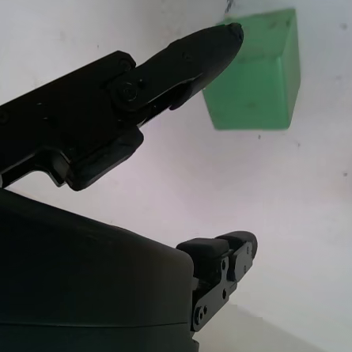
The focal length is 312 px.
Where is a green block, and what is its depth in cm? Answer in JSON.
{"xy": [256, 74], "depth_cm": 15.2}
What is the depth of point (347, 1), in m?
0.158
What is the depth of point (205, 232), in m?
0.440
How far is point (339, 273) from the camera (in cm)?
39.1
